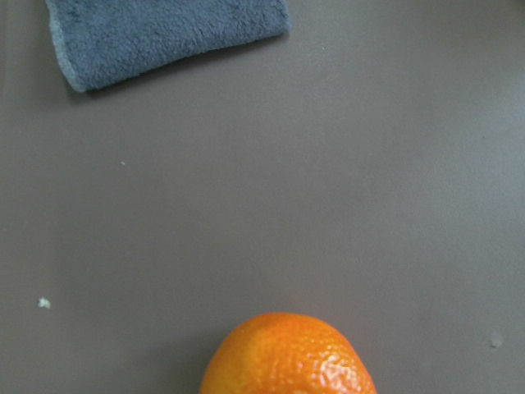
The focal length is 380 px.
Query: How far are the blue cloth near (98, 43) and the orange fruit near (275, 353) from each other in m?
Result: roughly 0.174 metres
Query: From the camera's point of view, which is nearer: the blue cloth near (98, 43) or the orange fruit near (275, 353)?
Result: the orange fruit
